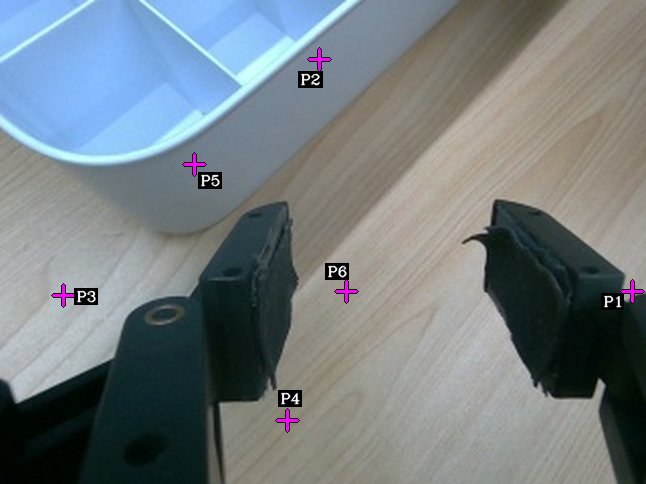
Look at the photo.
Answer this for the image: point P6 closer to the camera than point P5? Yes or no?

No.

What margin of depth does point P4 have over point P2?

2.6 centimetres.

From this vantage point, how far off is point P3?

18.7 centimetres.

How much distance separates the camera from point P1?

19.4 centimetres.

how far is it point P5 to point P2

5.5 centimetres.

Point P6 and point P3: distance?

11.6 centimetres.

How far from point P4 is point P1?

16.8 centimetres.

